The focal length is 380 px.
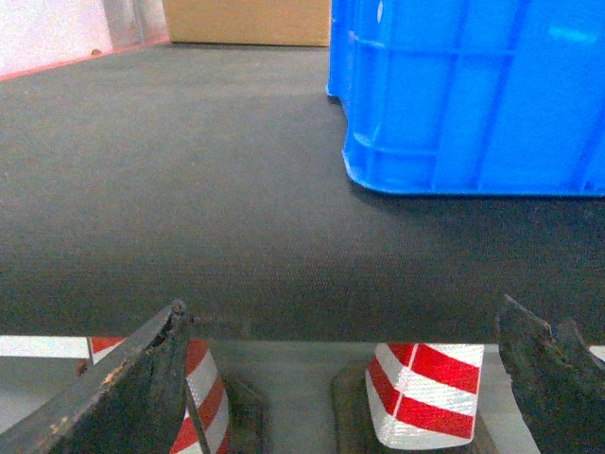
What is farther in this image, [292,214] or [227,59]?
[227,59]

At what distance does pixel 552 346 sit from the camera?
0.08m

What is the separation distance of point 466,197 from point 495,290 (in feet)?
0.23

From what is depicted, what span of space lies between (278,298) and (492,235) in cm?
12.5

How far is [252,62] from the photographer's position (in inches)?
30.53

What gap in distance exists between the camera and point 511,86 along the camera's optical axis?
194 millimetres

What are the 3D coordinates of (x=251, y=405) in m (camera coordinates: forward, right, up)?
(1.030, -0.157, -0.455)

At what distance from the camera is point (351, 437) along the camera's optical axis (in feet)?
3.26

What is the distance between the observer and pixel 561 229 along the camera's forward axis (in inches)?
8.86

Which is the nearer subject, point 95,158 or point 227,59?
point 95,158

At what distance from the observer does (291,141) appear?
0.35 m

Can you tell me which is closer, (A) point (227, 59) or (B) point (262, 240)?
(B) point (262, 240)

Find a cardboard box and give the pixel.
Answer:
(247, 21)

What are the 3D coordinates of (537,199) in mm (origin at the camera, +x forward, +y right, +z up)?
(246, 147, 24)

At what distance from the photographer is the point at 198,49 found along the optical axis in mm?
1013

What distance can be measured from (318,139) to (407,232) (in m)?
0.17

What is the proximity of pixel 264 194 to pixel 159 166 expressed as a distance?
10.1cm

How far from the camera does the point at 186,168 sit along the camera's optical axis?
0.30 metres
